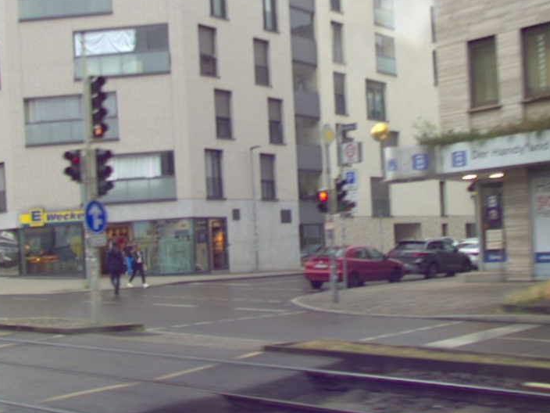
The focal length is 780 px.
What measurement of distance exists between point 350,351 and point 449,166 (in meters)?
14.9

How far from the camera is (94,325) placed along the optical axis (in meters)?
11.9

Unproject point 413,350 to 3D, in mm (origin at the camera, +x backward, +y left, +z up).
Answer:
(-8991, -1574, -1597)

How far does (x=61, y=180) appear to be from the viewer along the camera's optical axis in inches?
1407

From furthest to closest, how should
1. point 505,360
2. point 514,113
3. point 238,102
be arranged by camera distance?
point 238,102 → point 514,113 → point 505,360

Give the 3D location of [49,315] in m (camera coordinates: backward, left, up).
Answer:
(-13.05, 3.87, -1.81)

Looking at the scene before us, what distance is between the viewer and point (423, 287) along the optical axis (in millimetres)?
18647

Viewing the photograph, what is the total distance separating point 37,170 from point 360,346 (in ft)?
95.6

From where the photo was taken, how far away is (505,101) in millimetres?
21526

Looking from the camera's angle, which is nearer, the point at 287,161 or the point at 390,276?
the point at 390,276

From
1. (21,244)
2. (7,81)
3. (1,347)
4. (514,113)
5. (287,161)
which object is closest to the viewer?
(1,347)

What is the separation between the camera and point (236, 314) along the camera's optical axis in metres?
14.2

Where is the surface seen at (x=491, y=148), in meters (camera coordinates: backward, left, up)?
(-20.80, -5.56, 1.45)

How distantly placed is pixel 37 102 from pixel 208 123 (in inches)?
319

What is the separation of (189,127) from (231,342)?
87.9 ft

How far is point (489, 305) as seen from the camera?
15.5 meters

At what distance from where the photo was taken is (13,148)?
35870mm

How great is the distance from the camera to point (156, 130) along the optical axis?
35768 millimetres

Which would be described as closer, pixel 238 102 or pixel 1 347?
pixel 1 347

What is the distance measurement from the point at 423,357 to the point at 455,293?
8499mm

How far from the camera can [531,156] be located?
69.3 feet

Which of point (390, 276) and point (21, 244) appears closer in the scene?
point (390, 276)

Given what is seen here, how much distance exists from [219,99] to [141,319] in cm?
2565
